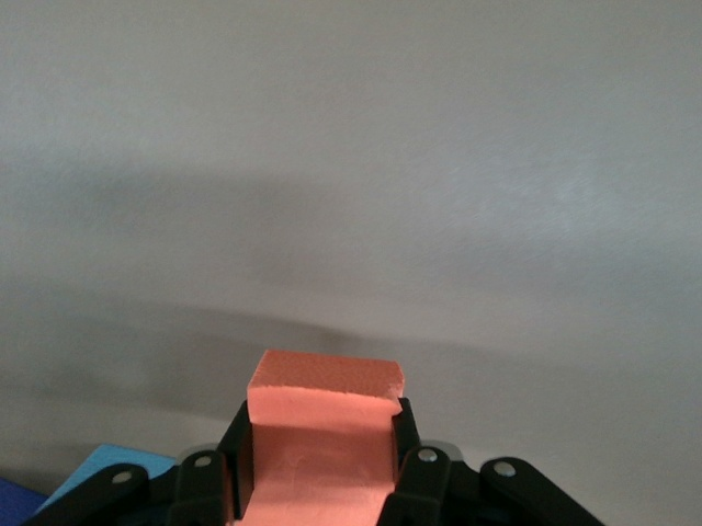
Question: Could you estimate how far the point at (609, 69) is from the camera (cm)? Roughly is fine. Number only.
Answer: 22

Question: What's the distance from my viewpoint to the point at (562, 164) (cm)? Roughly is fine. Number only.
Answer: 23

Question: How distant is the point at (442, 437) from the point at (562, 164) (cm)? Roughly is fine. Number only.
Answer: 17

